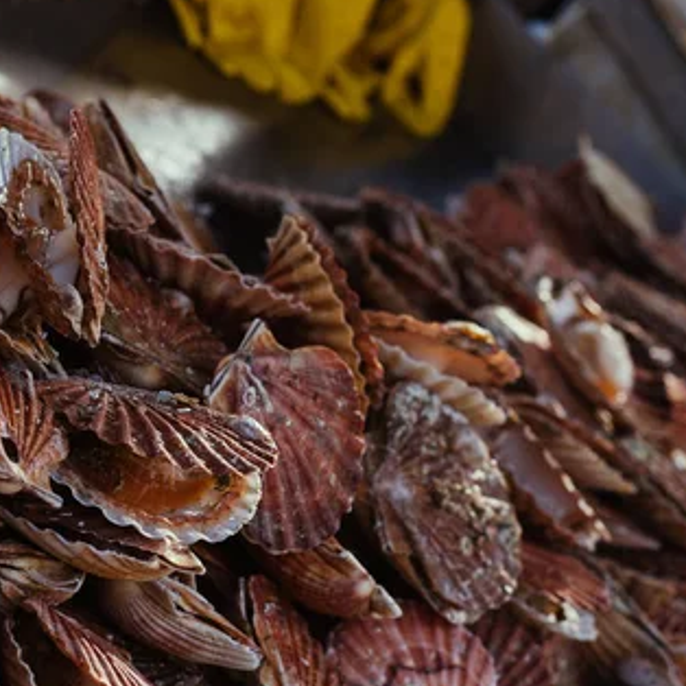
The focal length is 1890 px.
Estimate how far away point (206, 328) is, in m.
0.883
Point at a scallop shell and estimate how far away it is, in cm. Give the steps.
Position in the image: (442, 507)
Edges: (398, 385), (479, 614)
Size in pixels = sqrt((479 - 398)^2 + (614 - 385)^2) = 243 px
Real size: about 11.8 cm
Distance from the camera = focal length * real size / size in pixels = 1890 * 11.8 / 243 = 91.8 cm
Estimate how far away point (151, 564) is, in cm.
75.0
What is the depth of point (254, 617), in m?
0.821
